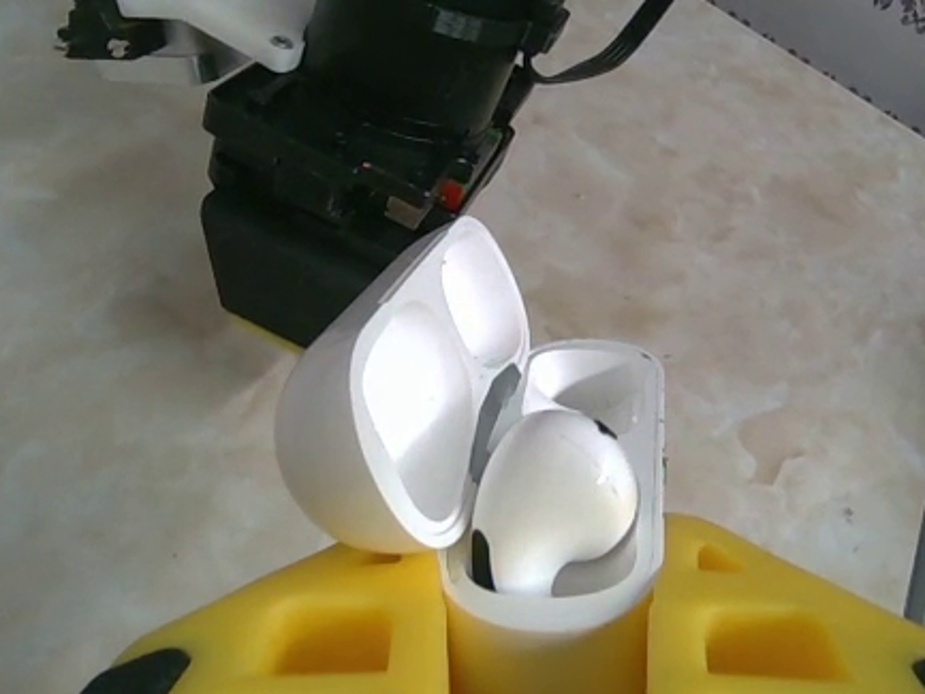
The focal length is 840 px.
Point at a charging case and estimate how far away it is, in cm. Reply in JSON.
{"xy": [402, 396], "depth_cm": 8.0}
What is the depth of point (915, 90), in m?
0.67
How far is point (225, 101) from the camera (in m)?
0.21
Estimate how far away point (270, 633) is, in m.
0.07
